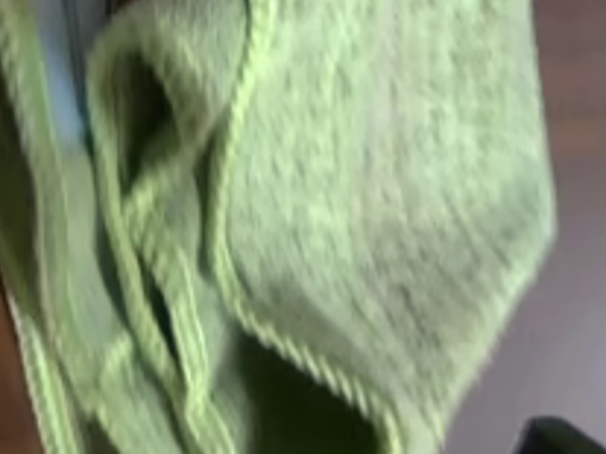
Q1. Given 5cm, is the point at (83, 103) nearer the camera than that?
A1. No

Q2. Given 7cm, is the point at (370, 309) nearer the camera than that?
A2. No

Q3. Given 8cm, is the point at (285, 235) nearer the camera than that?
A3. No

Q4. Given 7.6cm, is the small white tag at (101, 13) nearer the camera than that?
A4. No

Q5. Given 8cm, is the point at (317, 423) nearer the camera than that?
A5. No

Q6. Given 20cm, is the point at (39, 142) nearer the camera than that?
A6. Yes

